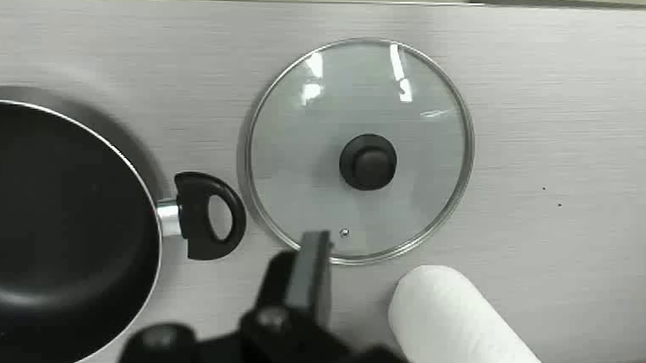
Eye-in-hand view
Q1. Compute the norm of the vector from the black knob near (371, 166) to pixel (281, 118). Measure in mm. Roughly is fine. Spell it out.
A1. one hundred six millimetres

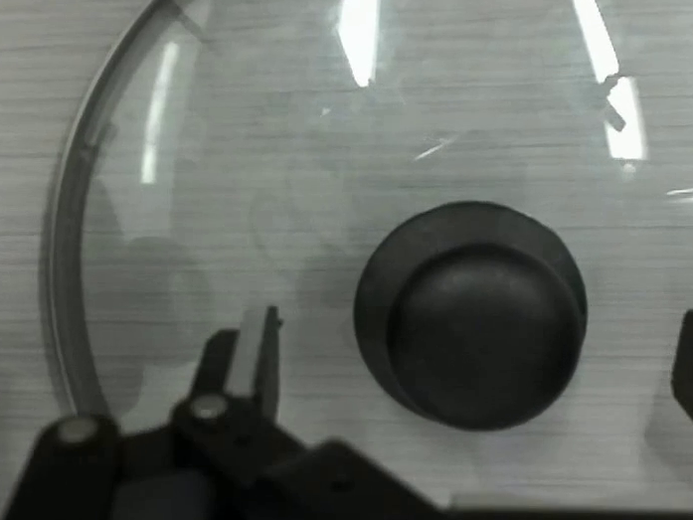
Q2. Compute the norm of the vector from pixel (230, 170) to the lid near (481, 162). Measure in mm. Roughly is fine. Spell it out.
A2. seventy-seven millimetres

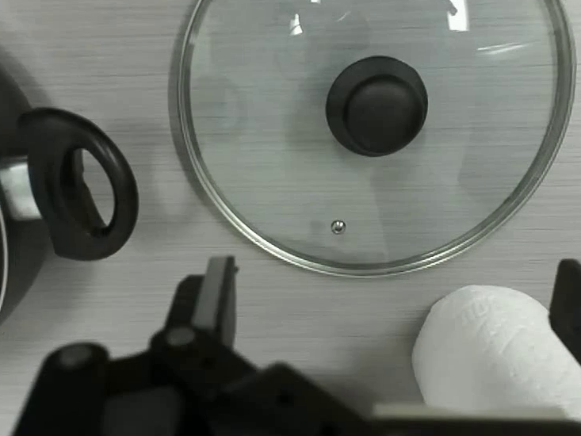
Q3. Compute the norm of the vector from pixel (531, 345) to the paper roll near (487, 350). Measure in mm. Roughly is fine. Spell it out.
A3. twenty-five millimetres

